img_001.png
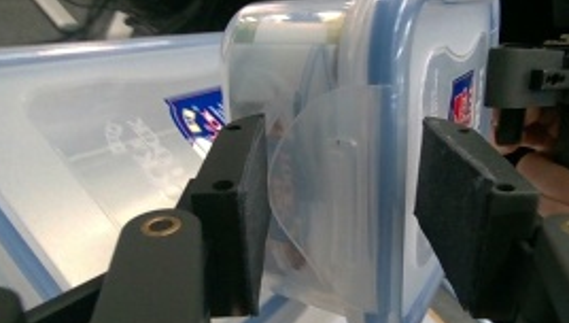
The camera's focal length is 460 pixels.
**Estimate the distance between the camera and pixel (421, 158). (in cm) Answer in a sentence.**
That's 11.3 centimeters.

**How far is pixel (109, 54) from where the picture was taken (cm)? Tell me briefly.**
Approximately 18.4 centimeters.

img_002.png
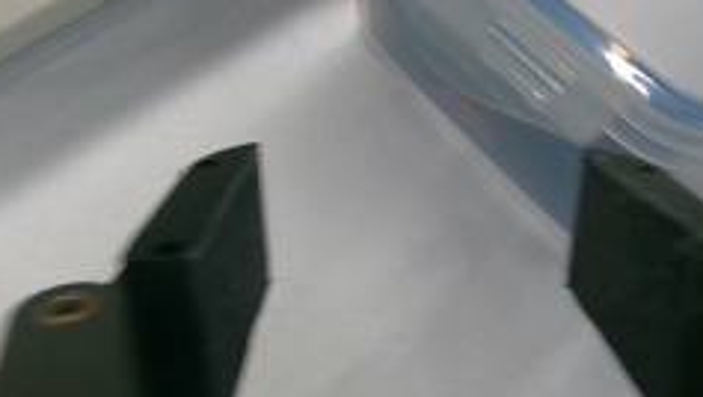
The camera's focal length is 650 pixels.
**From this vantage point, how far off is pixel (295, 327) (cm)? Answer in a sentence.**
Its depth is about 15.9 centimeters.

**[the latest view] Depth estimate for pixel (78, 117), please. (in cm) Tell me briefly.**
Maybe 19.7 centimeters.

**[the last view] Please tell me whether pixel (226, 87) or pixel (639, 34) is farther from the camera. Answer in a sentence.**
Pixel (226, 87) lies farther out.

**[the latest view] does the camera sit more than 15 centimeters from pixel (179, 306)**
Nope

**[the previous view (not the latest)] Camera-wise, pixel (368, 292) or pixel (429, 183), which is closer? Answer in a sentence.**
Pixel (429, 183) is nearer.

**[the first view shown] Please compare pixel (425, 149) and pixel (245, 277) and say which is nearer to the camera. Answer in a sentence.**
Pixel (245, 277) is nearer the lens.

